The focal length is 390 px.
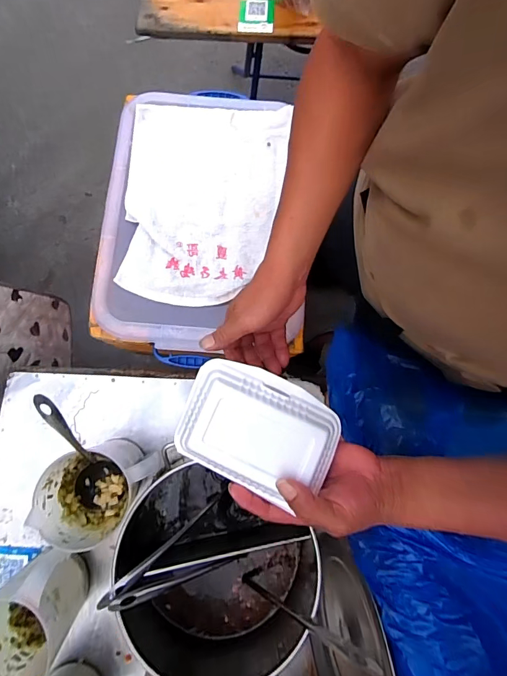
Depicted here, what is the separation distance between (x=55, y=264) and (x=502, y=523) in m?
1.537

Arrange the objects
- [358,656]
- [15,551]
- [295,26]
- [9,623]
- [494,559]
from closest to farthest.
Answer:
[494,559], [358,656], [9,623], [15,551], [295,26]

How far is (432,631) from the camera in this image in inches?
19.56

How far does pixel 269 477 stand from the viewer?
420 mm

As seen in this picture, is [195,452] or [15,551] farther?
[15,551]

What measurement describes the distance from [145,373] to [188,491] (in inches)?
9.25

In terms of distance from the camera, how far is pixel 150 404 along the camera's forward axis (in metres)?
0.817

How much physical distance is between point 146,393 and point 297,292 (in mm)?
477

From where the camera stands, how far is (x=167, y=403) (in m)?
0.816

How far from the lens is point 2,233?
1461 millimetres

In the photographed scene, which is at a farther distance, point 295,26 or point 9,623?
point 295,26

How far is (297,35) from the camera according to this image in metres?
0.828

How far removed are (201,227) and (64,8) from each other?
192.6 cm

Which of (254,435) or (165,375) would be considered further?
(165,375)

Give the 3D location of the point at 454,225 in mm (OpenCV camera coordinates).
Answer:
(153, -89, 302)

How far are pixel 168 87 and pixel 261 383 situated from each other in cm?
175.9

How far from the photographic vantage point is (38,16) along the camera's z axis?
1626 millimetres

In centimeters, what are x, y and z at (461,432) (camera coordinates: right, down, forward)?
(25.0, 10.8, 51.6)

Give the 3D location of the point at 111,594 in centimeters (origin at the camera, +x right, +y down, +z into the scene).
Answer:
(-20.4, 35.6, 59.9)

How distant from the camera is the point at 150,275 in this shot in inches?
26.39

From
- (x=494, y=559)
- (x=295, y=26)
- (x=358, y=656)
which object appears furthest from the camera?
(x=295, y=26)

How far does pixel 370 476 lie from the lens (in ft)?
1.427

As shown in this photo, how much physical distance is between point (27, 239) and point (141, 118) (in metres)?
1.017
